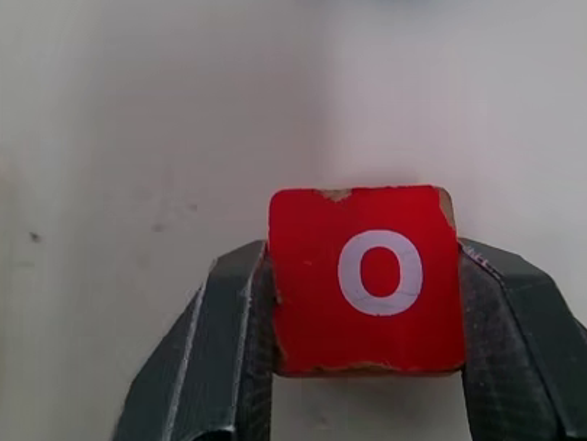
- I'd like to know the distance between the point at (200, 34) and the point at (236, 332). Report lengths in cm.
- 7.4 centimetres
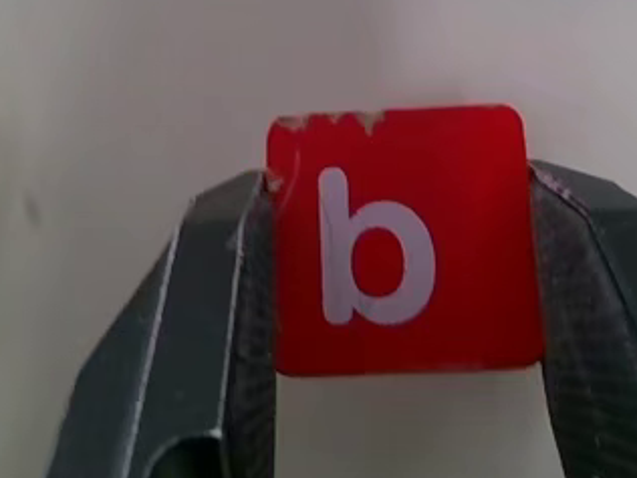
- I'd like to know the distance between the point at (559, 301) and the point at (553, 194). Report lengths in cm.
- 1.2 centimetres
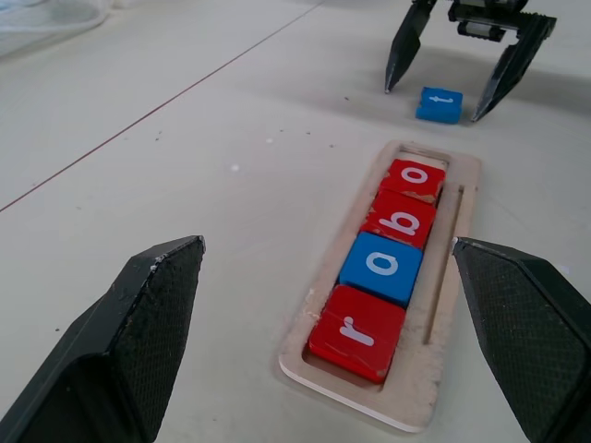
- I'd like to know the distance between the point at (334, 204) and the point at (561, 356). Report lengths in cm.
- 15.6 centimetres
